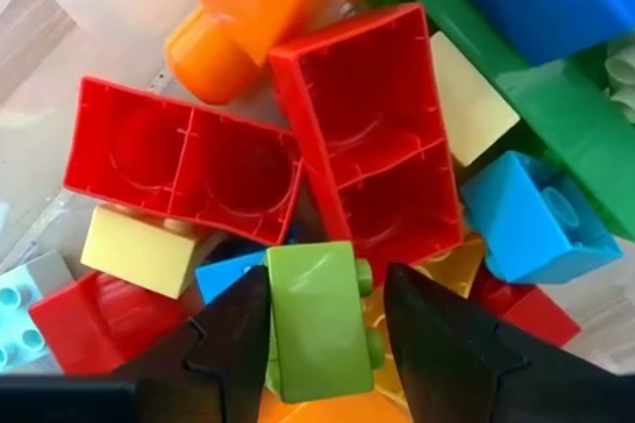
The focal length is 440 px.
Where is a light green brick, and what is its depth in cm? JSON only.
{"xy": [321, 314], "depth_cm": 9.5}
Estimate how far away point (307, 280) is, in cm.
9.6
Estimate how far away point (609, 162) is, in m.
0.12
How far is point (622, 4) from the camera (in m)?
0.08
